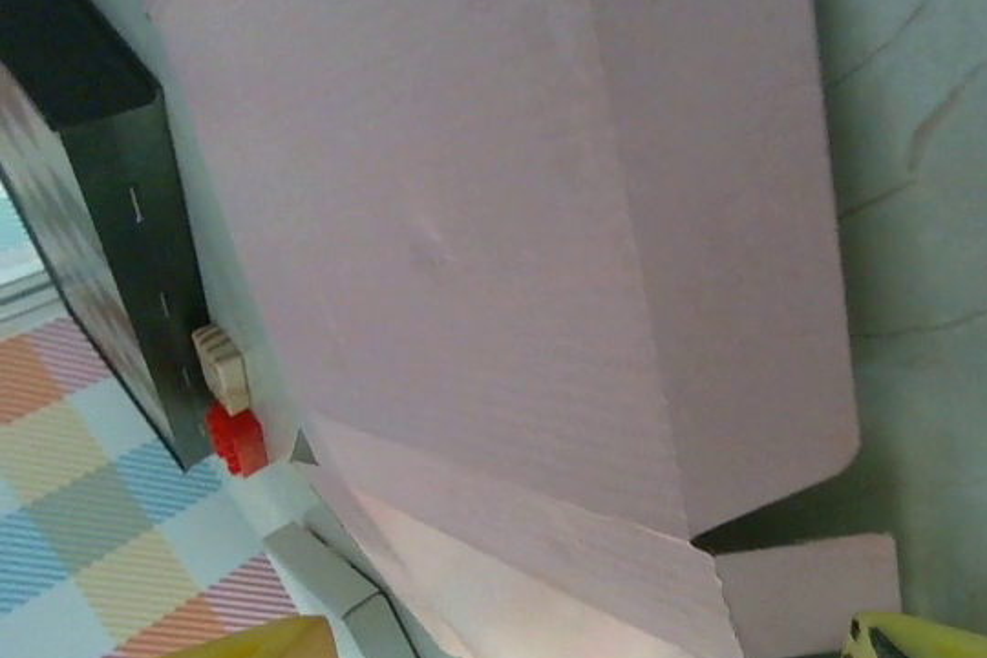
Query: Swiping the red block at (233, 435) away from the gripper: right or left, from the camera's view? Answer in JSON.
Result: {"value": "left"}
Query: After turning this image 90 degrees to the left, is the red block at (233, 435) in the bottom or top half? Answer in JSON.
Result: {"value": "bottom"}
